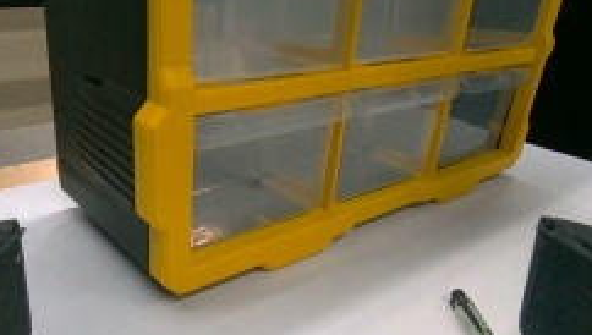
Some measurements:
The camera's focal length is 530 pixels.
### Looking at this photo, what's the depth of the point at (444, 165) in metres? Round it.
0.47

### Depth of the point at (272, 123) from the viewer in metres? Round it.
0.30

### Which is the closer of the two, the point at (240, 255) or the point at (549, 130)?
point at (240, 255)

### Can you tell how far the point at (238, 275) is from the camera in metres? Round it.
0.32

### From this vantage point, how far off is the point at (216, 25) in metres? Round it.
0.26

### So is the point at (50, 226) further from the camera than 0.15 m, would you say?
Yes.

